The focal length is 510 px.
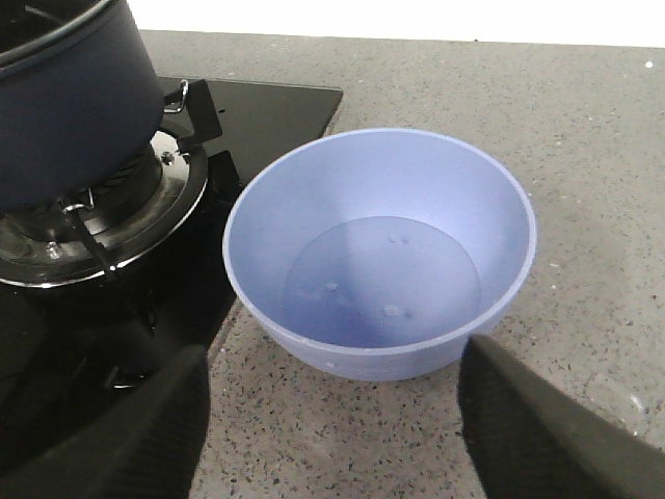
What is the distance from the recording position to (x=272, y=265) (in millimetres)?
294

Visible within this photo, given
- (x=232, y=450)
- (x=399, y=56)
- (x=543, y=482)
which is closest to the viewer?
(x=543, y=482)

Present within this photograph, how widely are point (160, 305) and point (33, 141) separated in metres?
0.115

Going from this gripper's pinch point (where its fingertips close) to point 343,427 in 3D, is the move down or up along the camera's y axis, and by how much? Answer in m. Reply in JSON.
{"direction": "down", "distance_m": 0.063}

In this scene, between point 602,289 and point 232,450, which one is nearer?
point 232,450

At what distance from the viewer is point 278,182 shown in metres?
0.300

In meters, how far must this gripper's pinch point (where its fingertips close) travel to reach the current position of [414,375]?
0.119

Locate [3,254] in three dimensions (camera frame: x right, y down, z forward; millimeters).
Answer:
(-223, 10, 344)

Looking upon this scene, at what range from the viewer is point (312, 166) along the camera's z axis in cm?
31.0

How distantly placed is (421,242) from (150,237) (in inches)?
7.18

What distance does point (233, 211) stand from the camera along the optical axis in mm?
263

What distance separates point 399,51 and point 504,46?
98mm

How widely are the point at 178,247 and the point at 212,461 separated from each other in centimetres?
15.0

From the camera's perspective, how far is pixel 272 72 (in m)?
0.505

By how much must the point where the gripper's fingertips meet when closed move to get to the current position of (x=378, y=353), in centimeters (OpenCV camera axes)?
(1.6, 1.3, 8.1)

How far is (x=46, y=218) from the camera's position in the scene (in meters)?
0.332

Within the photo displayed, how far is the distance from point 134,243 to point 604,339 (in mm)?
291

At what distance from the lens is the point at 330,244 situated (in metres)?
0.323

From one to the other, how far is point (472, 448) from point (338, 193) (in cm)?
22.8

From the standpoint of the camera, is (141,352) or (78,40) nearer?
(78,40)

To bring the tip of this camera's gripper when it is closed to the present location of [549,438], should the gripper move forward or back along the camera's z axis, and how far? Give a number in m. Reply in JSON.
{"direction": "back", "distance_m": 0.043}

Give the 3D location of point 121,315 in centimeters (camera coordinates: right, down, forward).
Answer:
(-13.2, 4.7, 31.3)

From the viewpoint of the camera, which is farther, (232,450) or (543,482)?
(232,450)

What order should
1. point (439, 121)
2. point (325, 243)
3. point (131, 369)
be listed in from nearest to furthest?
point (131, 369) → point (325, 243) → point (439, 121)

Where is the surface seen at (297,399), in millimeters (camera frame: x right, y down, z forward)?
(-20, 85, 269)

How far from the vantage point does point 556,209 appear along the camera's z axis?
1.107ft

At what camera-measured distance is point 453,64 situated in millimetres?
475
